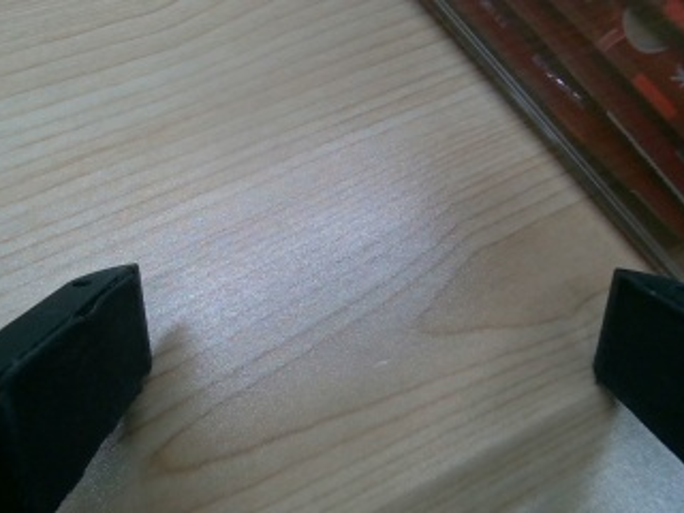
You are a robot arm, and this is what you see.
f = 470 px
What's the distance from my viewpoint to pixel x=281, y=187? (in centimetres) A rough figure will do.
Close to 11 cm.
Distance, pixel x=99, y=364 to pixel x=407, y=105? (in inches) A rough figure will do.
4 in
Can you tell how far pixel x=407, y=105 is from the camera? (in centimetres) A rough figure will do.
13 cm from the camera.
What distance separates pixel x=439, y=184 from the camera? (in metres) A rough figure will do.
About 0.12 m.
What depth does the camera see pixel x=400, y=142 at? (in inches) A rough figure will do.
Looks like 5 in.
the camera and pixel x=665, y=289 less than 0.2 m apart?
yep
